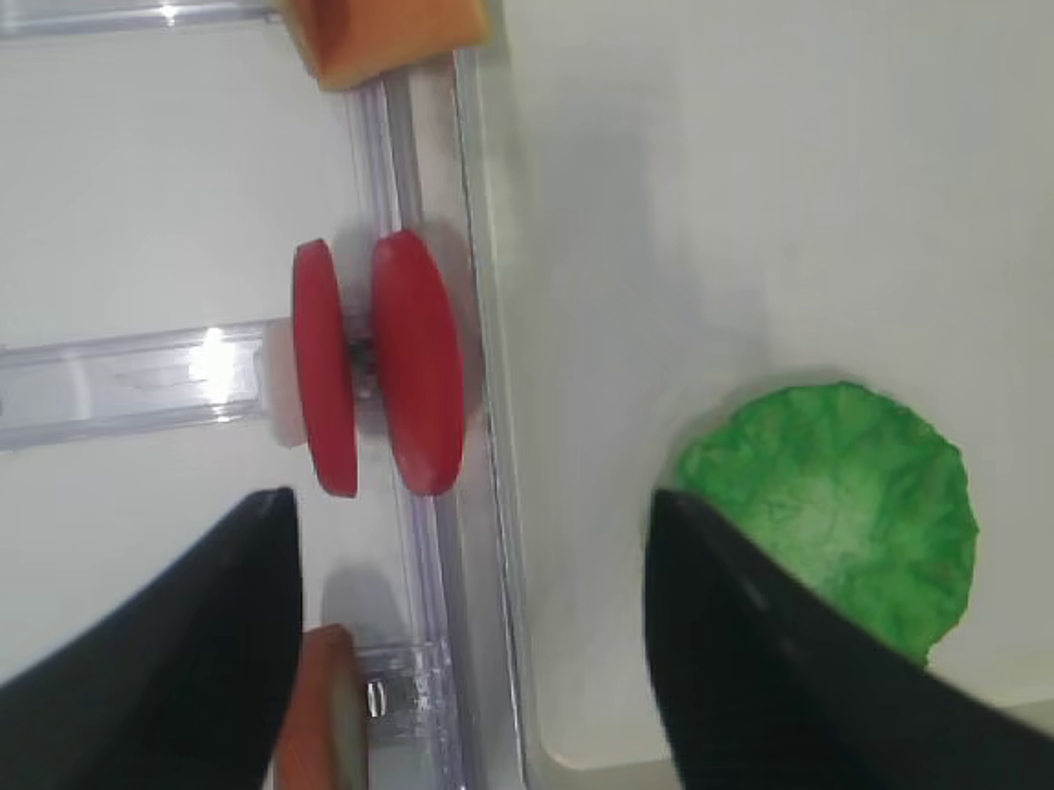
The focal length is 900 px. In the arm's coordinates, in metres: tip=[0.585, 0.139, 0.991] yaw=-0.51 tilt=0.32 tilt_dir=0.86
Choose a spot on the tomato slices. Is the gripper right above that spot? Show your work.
Tomato slices: at (385, 367)
Going straight down, the gripper lands at: (437, 393)
Error right in the image ≈ -0.015 m
Error up in the image ≈ 0.003 m
Image right, in the arm's axes = (cos(yaw), sin(yaw)) = (cos(-0.51), sin(-0.51)) = (0.873, -0.488)
Image up, in the arm's axes = (-sin(yaw), cos(yaw)) = (0.488, 0.873)
Move = error right · image right + error up · image up = -0.015 · (0.873, -0.488) + 0.003 · (0.488, 0.873) = (-0.012, 0.010) m
Target = tip + move = (0.585, 0.139) + (-0.012, 0.010) = (0.573, 0.149) m
Distance to move = √((-0.012)² + 0.010²) = 0.016 m
Lined up (within 0.02 m)? 0.016 < 0.02, so yes
